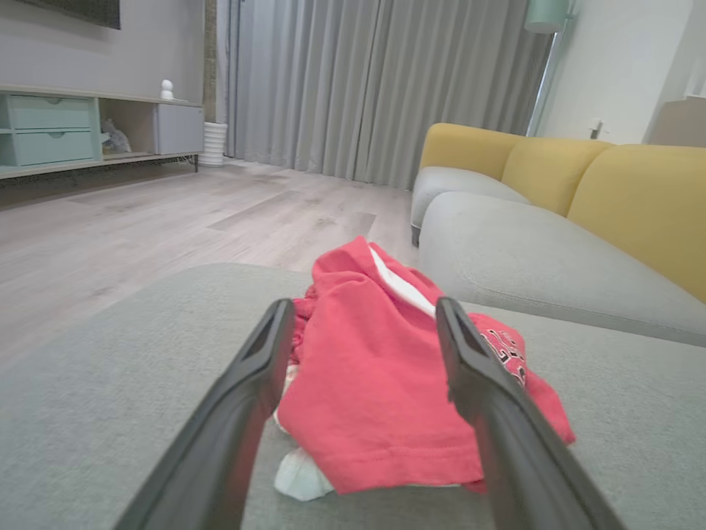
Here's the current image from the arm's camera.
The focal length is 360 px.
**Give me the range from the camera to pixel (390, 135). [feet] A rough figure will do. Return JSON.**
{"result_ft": 12}

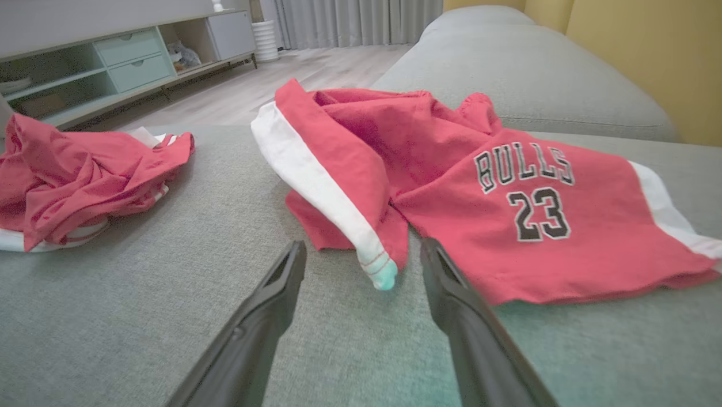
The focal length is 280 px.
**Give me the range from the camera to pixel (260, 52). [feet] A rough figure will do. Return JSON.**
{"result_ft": 10}

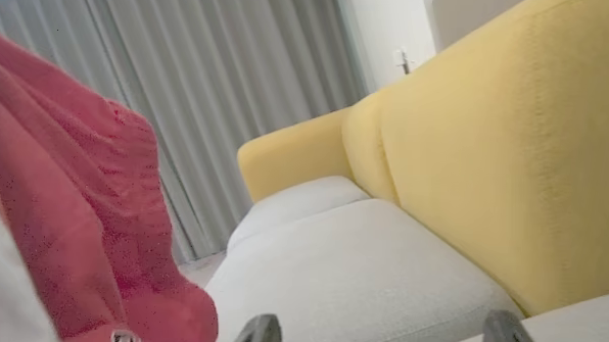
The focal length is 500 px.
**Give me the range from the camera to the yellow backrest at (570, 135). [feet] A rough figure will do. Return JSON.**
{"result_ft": 2}

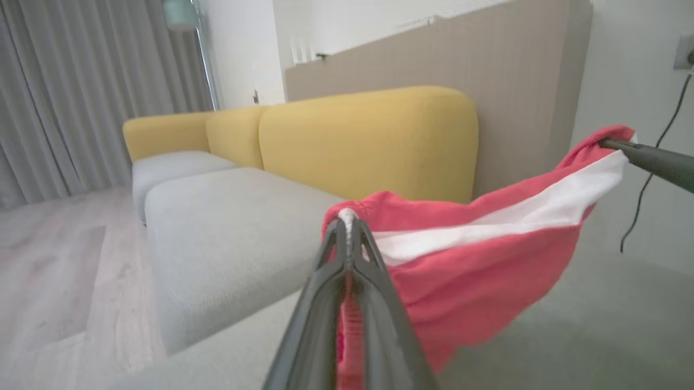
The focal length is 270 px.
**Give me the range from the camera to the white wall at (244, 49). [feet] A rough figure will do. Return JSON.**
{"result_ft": 7}

